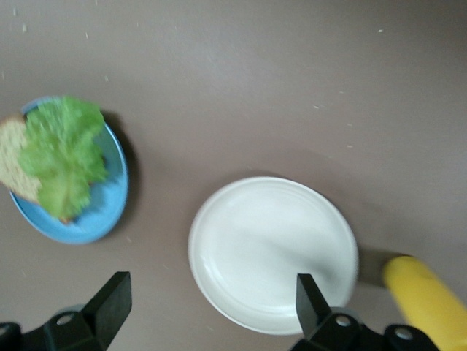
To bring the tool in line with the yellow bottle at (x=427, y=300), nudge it right.
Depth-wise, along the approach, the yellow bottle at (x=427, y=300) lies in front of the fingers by 8.3 cm.
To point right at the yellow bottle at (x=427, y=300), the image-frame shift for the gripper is down.
